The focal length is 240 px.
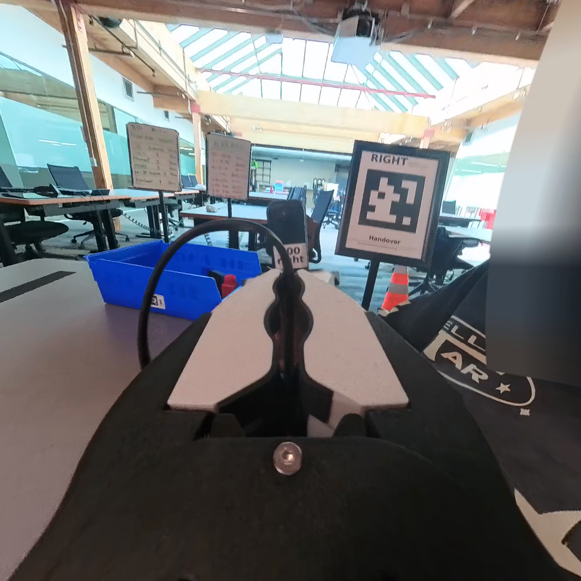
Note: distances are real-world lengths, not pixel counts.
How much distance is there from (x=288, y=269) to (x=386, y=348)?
0.064 m

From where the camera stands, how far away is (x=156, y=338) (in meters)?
0.424

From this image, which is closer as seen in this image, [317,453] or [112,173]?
[317,453]

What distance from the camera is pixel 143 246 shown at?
608 millimetres

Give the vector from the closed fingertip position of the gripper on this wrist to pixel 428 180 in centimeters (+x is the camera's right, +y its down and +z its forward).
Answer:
(35.8, -27.5, 49.0)

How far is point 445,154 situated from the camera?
63.1 cm

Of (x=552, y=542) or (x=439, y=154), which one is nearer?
(x=552, y=542)

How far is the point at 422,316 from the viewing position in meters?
0.359

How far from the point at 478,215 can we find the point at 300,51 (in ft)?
14.715

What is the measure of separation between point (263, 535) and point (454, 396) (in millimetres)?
55

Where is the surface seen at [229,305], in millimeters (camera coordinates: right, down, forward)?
(-25, 6, 99)

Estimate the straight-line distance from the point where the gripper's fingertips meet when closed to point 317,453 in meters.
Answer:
0.103

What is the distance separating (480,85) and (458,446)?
6.802 m

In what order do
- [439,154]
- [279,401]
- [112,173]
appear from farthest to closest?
[112,173], [439,154], [279,401]

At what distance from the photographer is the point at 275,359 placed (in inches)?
2.99

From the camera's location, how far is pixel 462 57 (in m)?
3.334

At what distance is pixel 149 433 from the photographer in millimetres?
57

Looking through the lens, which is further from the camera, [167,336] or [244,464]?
[167,336]

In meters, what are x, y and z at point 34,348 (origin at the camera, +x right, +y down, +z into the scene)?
(-0.393, 0.089, 0.374)

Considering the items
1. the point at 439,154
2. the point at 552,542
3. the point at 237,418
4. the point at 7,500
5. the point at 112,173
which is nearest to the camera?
the point at 237,418

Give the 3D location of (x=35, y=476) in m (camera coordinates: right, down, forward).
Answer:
(-0.228, 0.166, 0.218)

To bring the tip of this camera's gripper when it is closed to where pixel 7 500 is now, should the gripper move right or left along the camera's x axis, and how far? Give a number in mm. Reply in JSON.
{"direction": "left", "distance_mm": 232}

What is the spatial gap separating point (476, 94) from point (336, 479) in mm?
6919

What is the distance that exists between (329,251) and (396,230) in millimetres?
3503

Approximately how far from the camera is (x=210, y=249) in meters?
0.632

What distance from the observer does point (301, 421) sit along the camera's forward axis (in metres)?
0.139

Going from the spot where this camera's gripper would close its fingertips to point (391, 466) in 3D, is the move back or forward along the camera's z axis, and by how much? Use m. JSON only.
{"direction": "back", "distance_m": 0.095}
